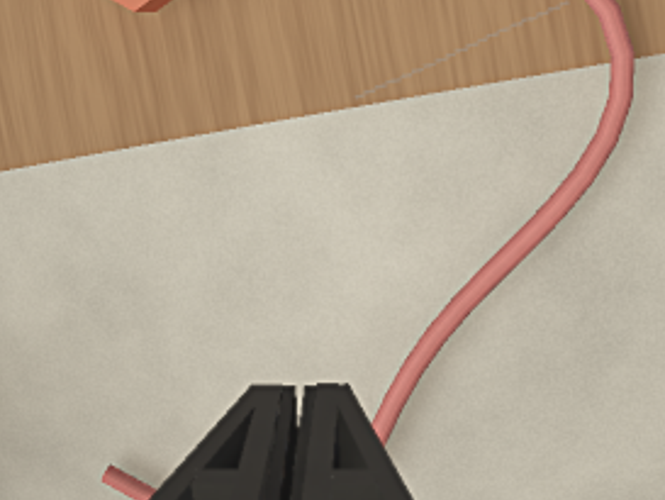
Judging from the image, how far is pixel (123, 1) from pixel (213, 201) (centimetres)? Roughly is fine.
Answer:
about 5 centimetres
What depth would a depth sensor at the camera report for pixel (434, 40) (centimetres)? Roughly is fine.
Answer:
about 20 centimetres
Check: pixel (400, 457) nearer than 10 centimetres to camera? (Y/N)
Answer:
N
How far does the camera sit from pixel (420, 476) (centimetres)? Roughly is fine.
Answer:
about 23 centimetres
From this vantage point, how far off is pixel (658, 362) (centimetres)? Roughly is fine.
Answer:
about 21 centimetres
Tell me how far into the scene pixel (213, 201) sits, measured from the camera. Measure in centimetres. Roughly is fine.
Answer:
about 23 centimetres
Q: distance between pixel (420, 476) and pixel (434, 40) (centimetres)? Roughly is fine.
Answer:
about 11 centimetres
